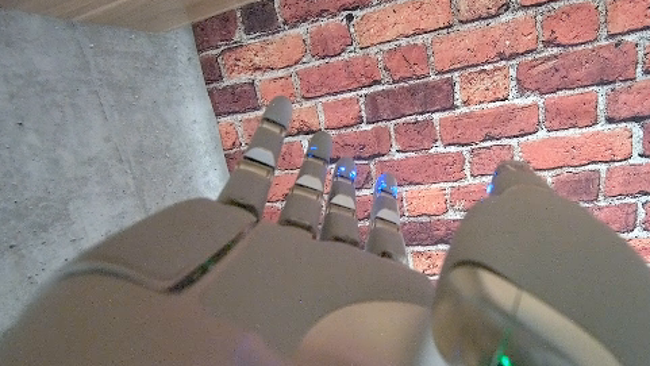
[request] How much distance separates the camera from pixel <73, 168> (centimeters)? Just the number.
[reply] 57.2
[request] I'd like to know which is nearer the camera: pixel <603, 72> or pixel <180, 41>.
[reply] pixel <603, 72>
[request] Is it the case that pixel <60, 226> lies farther from the camera than pixel <541, 24>?
[reply] yes
[request] Estimate the camera's range to pixel <403, 96>. (in centimeters) Just the number.
[reply] 57.9
[request] dist pixel <403, 96> to pixel <603, 72> (centimeters)? Just the number.
[reply] 34.8
[request] distance camera pixel <568, 29>
(in centimeters) Just the number.
[reply] 44.2
[request] Pixel <180, 41> from pixel <73, 168>, distance (centimeters)? Just the number.
[reply] 37.0
